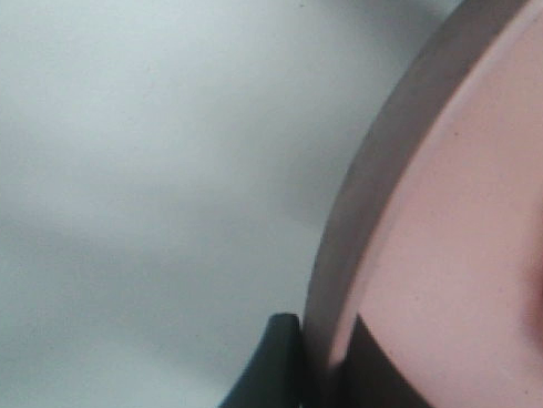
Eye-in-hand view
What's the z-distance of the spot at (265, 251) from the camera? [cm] 26.3 centimeters
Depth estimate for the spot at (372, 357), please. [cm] 9.4 centimeters
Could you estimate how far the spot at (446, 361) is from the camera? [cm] 14.3 centimeters
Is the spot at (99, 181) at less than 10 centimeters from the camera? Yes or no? no
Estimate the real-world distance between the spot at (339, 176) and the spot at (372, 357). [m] 0.177 meters
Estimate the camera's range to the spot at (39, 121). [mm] 198 millimeters
